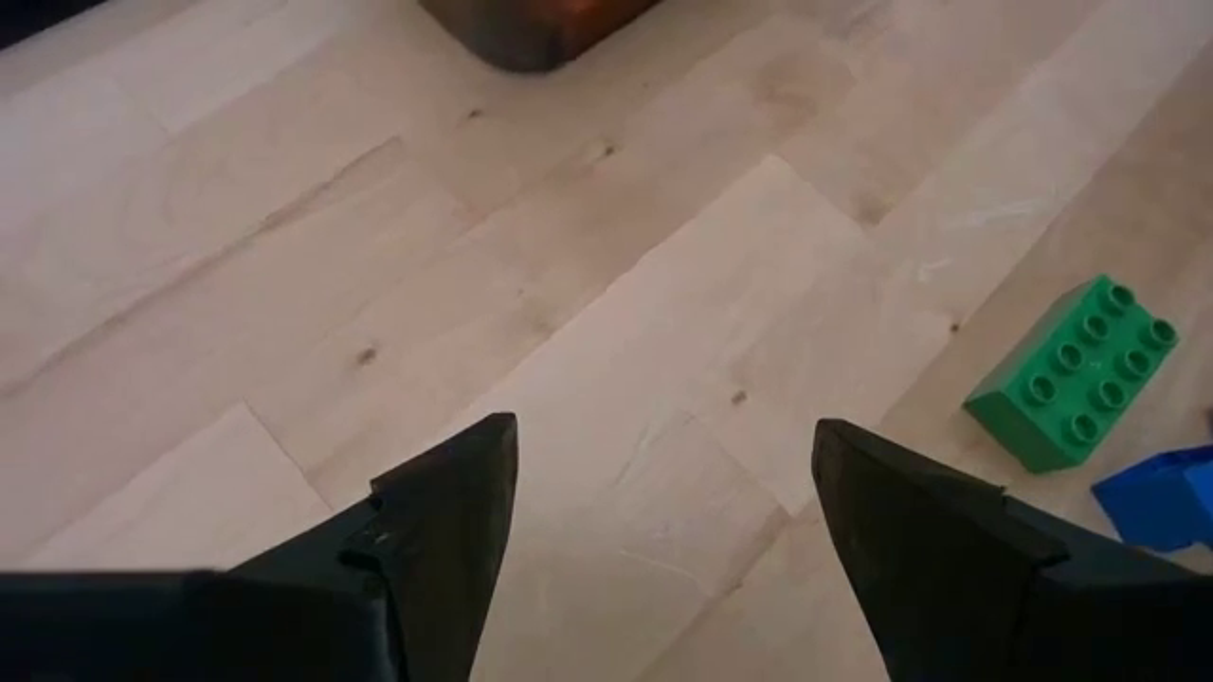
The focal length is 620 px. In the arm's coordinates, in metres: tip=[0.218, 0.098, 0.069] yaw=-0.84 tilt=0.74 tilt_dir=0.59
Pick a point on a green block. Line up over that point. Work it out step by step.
Green block: pixel (1050, 400)
Where the gripper would land: (612, 513)
Error right in the picture ~ 0.134 m
Error up in the picture ~ 0.031 m
Picture right, in the arm's axes = (cos(yaw), sin(yaw)) = (cos(-0.84), sin(-0.84)) = (0.667, -0.745)
Picture up, in the arm's axes = (-sin(yaw), cos(yaw)) = (0.745, 0.667)
Move = error right * picture right + error up * picture up = 0.134 * (0.667, -0.745) + 0.031 * (0.745, 0.667) = (0.112, -0.079) m
Target = tip + move = (0.218, 0.098) + (0.112, -0.079) = (0.330, 0.019) m
Distance to move = sqrt(0.112**2 + (-0.079)**2) = 0.137 m
Lined up already (within 0.02 m)? 0.137 >= 0.02, so no
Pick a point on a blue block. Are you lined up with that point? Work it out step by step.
Blue block: pixel (1157, 499)
Where the gripper would land: (612, 513)
Error right in the picture ~ 0.166 m
Error up in the picture ~ 0.002 m
Picture right, in the arm's axes = (cos(yaw), sin(yaw)) = (cos(-0.84), sin(-0.84)) = (0.667, -0.745)
Picture up, in the arm's axes = (-sin(yaw), cos(yaw)) = (0.745, 0.667)
Move = error right * picture right + error up * picture up = 0.166 * (0.667, -0.745) + 0.002 * (0.745, 0.667) = (0.112, -0.122) m
Target = tip + move = (0.218, 0.098) + (0.112, -0.122) = (0.330, -0.024) m
Distance to move = sqrt(0.112**2 + (-0.122)**2) = 0.166 m
Lined up (within 0.02 m)? 0.166 >= 0.02, so no
